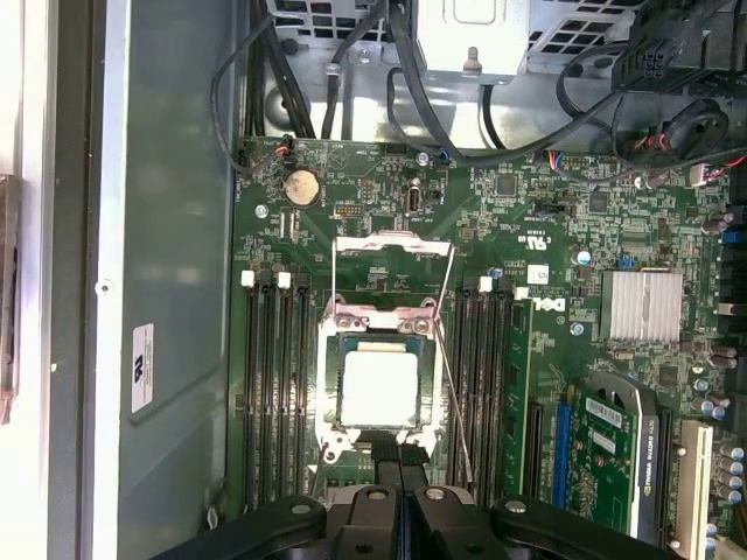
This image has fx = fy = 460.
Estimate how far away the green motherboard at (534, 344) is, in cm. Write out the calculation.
Physical size ≈ 30.0 cm
Opposite edges: (230, 326), (707, 355)
Size in pixels = √((707 - 230)² + (355 - 326)²) = 478 px
Depth = focal length × physical size / size in pixels = 460 × 30.0 / 478 = 28.9 cm
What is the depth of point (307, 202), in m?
0.271
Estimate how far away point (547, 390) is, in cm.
28.7
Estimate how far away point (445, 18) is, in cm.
19.5
